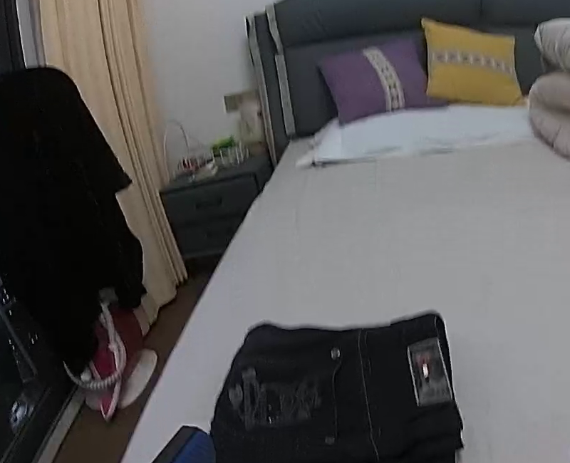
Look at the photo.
Compute the depth of the spot at column 319, row 73 in camera coordinates. Measure in m. Reply in plain English.
Answer: Roughly 1.80 m.
Check whether the distance from the camera to the spot at column 41, row 360 is below 2.2 m.
Answer: yes
Which is further off, the spot at column 318, row 413 or the spot at column 286, row 163? Reply in plain English.
Answer: That's the spot at column 286, row 163.
Compute the depth of the spot at column 511, row 92 in camera coordinates. Measure in m. Reply in plain English.
Answer: It's about 1.59 m away.
Does the spot at column 27, row 359 appear deeper in the image than the spot at column 152, row 317?
Answer: no
Estimate how far the spot at column 318, row 413 lies from the spot at column 152, row 317 in the physical scene. Measure in m. Reply in plain English.
Answer: It comes to 1.40 m.
